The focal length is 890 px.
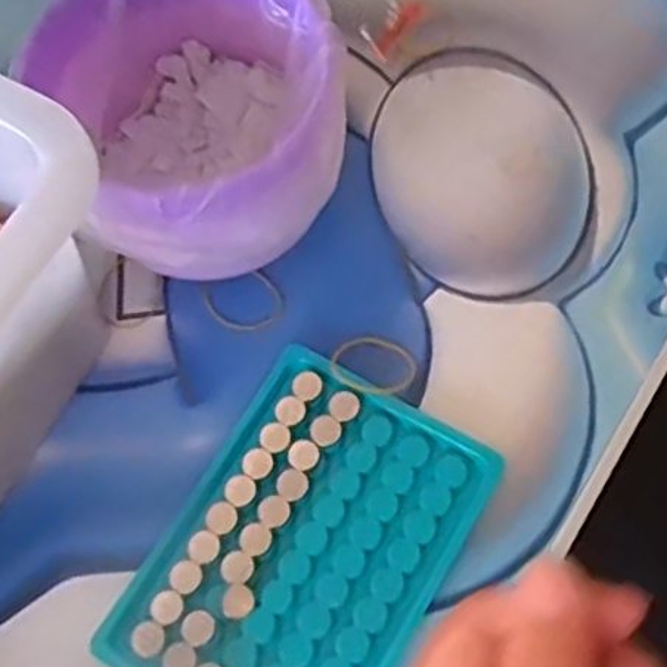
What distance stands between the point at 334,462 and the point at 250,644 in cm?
6.9

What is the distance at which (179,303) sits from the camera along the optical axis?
0.370 meters

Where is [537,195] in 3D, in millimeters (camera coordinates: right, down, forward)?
(86, -58, 372)

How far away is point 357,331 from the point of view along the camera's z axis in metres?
0.355

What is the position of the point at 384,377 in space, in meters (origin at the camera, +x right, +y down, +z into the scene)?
(0.020, 0.017, 0.343)

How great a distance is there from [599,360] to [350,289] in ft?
0.337

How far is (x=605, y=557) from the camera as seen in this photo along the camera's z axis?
349 millimetres

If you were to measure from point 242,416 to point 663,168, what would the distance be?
0.203 meters

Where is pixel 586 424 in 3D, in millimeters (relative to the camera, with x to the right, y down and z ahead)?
(95, 34, 333)

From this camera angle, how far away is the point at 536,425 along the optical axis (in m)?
0.334

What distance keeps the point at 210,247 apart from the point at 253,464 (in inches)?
3.19

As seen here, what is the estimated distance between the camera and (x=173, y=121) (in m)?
0.373

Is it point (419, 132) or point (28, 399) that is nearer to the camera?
point (28, 399)

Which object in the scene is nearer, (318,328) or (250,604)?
(250,604)

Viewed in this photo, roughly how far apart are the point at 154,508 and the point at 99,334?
7.4 centimetres

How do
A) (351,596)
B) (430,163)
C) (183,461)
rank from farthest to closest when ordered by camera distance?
(430,163)
(183,461)
(351,596)

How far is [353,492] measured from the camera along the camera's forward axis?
32.6cm

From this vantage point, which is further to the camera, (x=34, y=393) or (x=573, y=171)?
(x=573, y=171)

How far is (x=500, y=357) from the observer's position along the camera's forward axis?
0.345 meters

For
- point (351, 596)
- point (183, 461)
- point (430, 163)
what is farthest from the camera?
point (430, 163)

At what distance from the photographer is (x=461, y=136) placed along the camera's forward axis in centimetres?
38.7

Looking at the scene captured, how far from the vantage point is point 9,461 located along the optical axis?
32.9cm

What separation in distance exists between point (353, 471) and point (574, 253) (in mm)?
128
